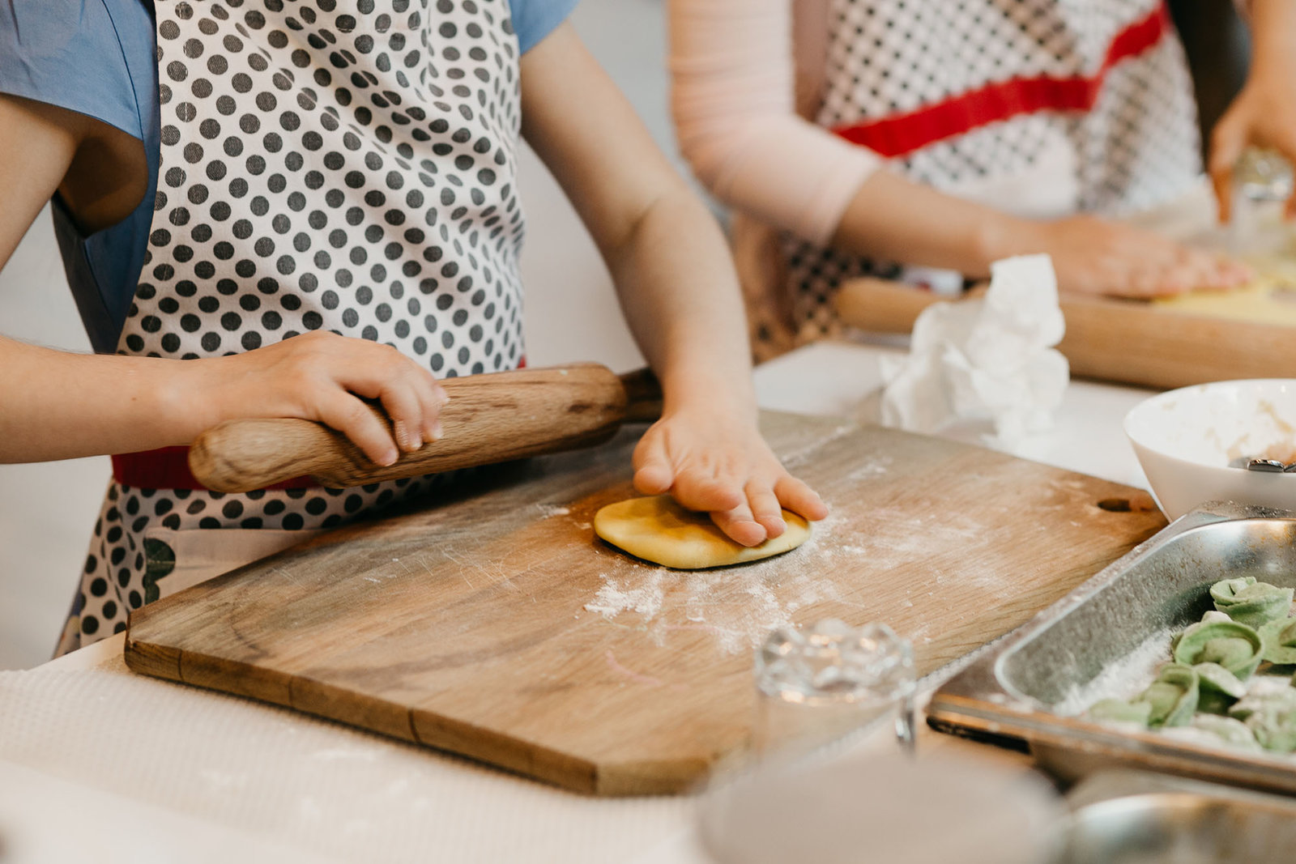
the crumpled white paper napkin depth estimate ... 1.11 metres
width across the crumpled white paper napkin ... 0.10 metres
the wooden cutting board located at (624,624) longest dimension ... 0.49 metres
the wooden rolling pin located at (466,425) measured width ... 0.05 metres
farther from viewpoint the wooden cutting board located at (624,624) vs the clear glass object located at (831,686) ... The wooden cutting board
